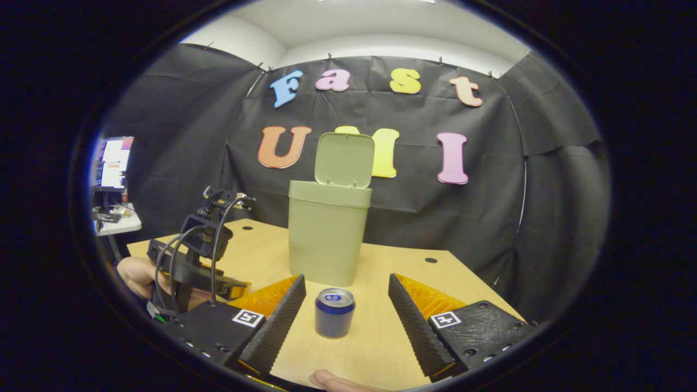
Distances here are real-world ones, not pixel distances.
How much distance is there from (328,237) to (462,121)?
94.5 centimetres

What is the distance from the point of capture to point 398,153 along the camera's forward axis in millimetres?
842

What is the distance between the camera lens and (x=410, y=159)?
824 millimetres

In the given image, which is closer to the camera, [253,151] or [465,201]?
[465,201]

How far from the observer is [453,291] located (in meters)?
0.40

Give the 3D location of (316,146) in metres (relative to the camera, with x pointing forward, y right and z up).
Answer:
(0.919, -0.190, 0.347)

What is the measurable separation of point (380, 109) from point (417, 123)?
22.7cm

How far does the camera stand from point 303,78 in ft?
2.95

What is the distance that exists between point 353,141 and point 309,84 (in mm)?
813

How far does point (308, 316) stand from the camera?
291mm

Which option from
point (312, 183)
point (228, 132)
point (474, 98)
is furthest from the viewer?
point (228, 132)

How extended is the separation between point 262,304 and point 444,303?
0.403ft

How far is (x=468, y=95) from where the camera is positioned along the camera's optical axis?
659 mm

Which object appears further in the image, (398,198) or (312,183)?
(398,198)

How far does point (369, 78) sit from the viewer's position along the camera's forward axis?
83.5 cm

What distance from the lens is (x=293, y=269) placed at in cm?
43.7

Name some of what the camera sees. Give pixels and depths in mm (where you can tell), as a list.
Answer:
- bin (325, 234): 406 mm
- monitor (112, 168)
- blue pop can (334, 312): 195 mm

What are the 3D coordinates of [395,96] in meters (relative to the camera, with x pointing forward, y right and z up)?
(0.818, 0.266, 0.695)
